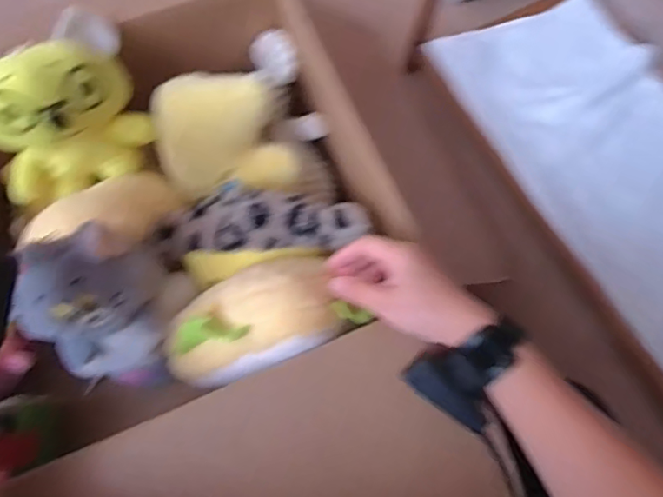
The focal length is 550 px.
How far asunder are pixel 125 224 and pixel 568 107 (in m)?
0.623

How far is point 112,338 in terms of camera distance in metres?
0.558

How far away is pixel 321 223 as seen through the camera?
0.547 m

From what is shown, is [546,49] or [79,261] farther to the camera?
[546,49]

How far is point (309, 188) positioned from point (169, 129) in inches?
7.32

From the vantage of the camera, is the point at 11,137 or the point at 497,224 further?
the point at 497,224

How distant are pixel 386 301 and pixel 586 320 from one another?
376mm

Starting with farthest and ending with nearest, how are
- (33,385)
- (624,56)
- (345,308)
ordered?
(624,56) > (33,385) > (345,308)

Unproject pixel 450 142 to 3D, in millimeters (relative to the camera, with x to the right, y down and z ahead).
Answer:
(163, -146, 744)

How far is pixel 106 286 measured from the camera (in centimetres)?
52.5

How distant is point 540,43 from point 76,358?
771 millimetres

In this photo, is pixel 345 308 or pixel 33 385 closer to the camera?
pixel 345 308

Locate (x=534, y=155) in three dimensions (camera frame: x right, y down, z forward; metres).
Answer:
(0.288, -0.132, 0.766)

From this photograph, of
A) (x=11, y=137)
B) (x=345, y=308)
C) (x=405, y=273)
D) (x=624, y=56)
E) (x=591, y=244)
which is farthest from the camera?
(x=624, y=56)

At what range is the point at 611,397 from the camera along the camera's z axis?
0.656 meters

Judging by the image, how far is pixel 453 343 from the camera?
1.325 ft

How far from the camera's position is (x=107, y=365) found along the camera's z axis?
573 millimetres

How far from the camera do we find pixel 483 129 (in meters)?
0.780

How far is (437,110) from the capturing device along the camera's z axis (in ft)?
2.541

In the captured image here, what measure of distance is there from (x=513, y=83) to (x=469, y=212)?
25.3 centimetres

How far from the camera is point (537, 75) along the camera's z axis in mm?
813

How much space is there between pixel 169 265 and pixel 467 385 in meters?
0.347

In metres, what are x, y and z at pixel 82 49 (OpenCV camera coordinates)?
(-0.247, -0.198, 0.549)
